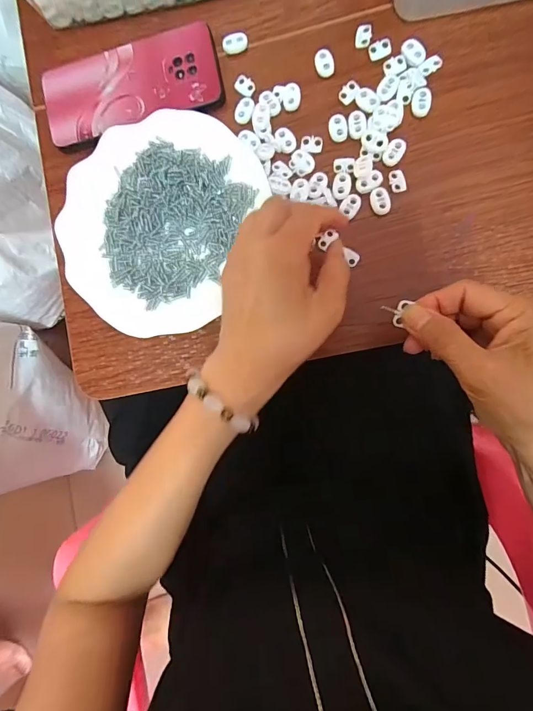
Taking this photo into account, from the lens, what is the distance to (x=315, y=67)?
0.330 meters

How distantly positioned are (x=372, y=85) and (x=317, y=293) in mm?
214

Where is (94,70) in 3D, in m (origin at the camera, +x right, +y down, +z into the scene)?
(-0.158, -0.261, 0.347)

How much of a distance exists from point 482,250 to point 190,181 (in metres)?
0.254

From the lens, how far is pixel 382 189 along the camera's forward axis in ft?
1.042

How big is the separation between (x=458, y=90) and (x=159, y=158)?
10.22 inches

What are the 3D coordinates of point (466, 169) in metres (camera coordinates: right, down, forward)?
(0.168, -0.156, 0.317)

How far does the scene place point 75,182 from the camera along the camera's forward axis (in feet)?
1.092

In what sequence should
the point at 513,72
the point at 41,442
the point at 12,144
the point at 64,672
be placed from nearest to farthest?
the point at 64,672
the point at 513,72
the point at 12,144
the point at 41,442

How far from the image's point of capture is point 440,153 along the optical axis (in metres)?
0.318

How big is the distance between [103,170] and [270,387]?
253 mm

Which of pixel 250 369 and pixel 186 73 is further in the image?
pixel 186 73

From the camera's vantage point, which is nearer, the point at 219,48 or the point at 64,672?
the point at 64,672

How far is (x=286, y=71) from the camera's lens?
0.336 meters

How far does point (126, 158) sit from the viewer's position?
1.097ft

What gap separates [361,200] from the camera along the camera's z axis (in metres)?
0.321

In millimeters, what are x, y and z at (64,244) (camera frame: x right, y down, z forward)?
(-177, -97, 332)

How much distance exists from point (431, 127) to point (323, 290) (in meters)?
0.194

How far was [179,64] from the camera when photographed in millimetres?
338

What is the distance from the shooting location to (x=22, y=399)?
0.686 metres

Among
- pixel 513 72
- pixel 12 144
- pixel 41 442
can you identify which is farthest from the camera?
pixel 41 442

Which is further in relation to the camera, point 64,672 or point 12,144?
point 12,144

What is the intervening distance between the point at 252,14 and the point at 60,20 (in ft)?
0.587
